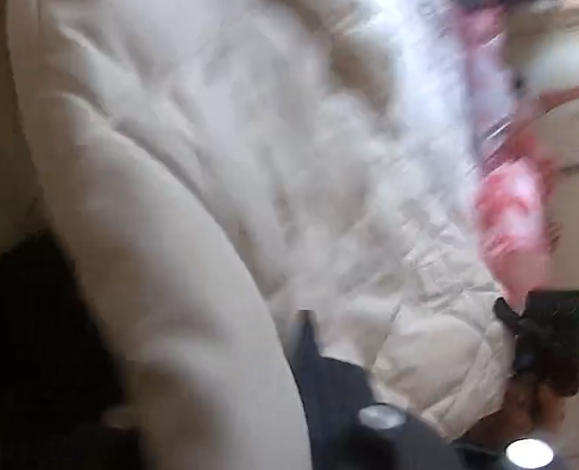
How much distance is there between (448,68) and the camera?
1.172 metres

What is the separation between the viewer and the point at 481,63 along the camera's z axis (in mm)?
1237

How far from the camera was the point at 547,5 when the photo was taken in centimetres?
151.5

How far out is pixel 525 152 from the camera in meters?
1.355

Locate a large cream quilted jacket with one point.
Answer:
[189, 91]

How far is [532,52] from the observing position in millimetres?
1759

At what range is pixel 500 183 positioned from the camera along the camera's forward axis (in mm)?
1086

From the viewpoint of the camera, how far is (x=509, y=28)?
1732mm

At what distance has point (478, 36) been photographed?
1.244 m
